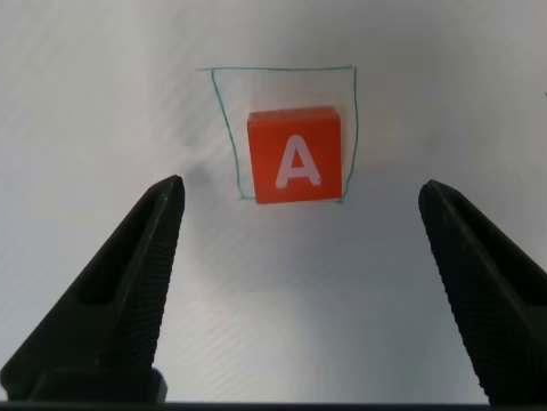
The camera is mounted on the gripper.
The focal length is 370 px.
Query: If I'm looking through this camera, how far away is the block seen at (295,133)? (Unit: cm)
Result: Approx. 11.6 centimeters.
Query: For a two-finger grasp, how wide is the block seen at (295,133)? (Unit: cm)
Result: Approx. 2.9 centimeters.
